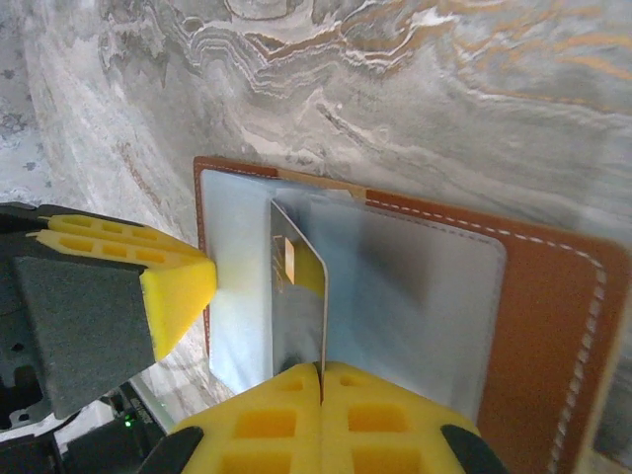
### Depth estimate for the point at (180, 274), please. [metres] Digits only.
0.137

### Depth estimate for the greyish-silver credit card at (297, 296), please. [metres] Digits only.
0.113

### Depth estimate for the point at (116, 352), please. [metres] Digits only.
0.126

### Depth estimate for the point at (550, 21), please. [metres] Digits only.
0.067

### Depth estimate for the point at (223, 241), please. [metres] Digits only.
0.157

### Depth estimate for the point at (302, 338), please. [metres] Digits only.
0.111

